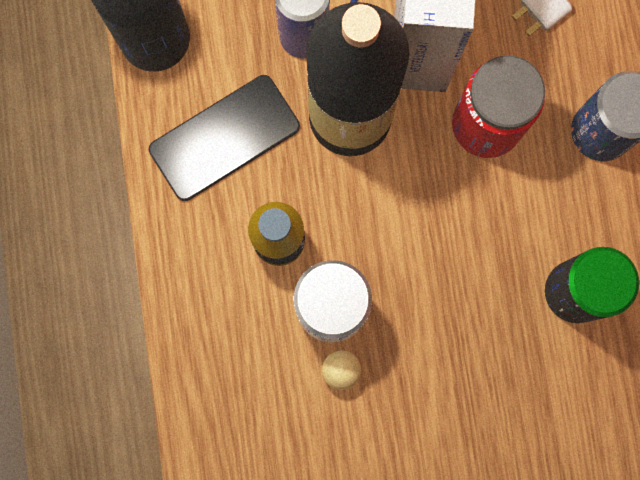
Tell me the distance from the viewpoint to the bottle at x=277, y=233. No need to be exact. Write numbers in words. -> one hundred six centimetres
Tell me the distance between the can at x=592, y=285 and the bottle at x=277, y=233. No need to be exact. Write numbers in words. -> thirty centimetres
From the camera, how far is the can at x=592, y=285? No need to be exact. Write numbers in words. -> one hundred five centimetres
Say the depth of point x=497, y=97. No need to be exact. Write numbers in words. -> one hundred six centimetres
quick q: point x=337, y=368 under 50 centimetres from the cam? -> nope
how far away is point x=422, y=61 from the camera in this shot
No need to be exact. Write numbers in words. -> one hundred nine centimetres
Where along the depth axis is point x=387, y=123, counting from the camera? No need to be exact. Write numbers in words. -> one hundred eleven centimetres
